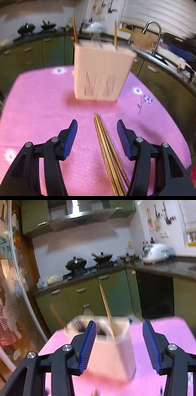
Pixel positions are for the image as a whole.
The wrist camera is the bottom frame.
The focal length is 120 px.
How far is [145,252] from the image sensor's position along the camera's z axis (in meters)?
1.258

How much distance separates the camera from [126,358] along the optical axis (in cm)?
21.1

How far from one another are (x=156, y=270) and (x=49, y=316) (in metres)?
1.406

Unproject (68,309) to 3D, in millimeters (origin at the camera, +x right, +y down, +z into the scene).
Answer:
(-395, 157, 1614)

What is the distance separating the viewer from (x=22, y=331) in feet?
3.251

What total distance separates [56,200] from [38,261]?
1035 millimetres

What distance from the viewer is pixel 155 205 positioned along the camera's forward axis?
1214 millimetres

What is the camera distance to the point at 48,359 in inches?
2.98

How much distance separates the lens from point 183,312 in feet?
2.476

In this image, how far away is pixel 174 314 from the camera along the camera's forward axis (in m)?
0.869

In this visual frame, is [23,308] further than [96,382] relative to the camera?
Yes

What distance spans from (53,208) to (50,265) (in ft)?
3.377

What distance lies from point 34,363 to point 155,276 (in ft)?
3.637

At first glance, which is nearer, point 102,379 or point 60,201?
point 102,379

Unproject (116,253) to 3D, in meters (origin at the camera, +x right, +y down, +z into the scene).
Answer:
(0.307, -0.778, 2.067)

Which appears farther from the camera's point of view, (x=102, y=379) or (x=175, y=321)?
(x=175, y=321)

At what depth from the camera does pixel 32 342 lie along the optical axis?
3.563 ft
